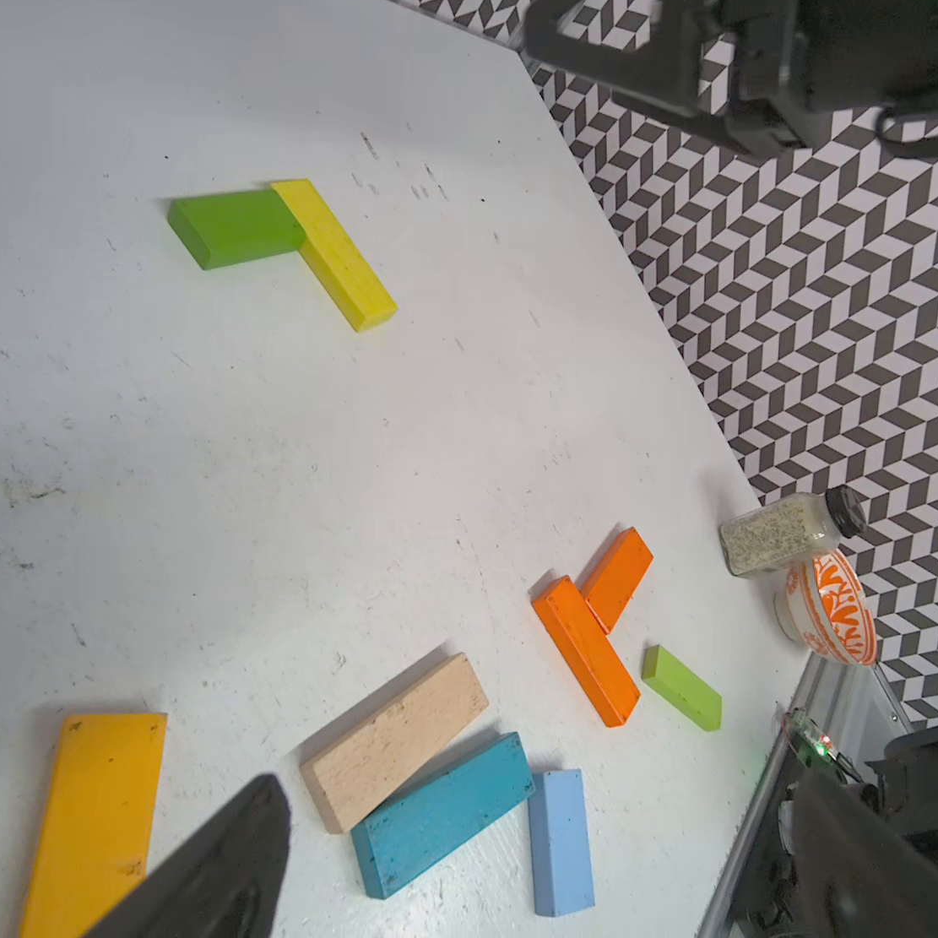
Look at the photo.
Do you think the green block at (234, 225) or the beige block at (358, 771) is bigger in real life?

The beige block

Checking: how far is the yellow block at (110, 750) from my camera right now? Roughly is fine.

188 millimeters

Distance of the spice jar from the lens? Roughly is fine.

486 millimeters

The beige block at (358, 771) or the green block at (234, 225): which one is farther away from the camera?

The green block

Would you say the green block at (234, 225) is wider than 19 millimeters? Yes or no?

Yes

